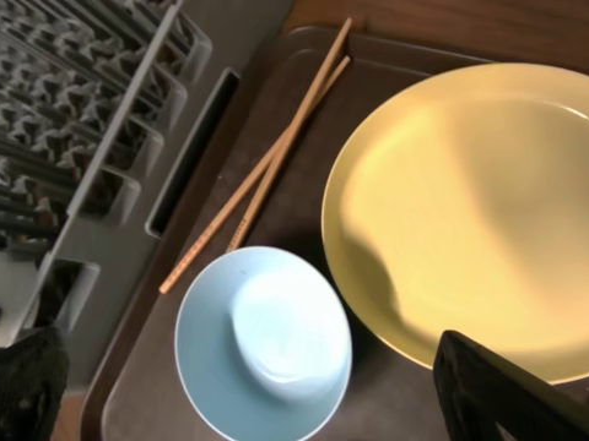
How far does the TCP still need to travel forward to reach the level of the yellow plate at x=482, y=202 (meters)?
0.151m
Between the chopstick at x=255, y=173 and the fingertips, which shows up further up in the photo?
the chopstick at x=255, y=173
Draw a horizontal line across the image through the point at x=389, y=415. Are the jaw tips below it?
no
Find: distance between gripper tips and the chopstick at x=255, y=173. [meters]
0.230m
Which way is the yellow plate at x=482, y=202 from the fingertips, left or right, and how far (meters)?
right: 0.142m
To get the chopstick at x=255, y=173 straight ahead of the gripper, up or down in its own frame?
down
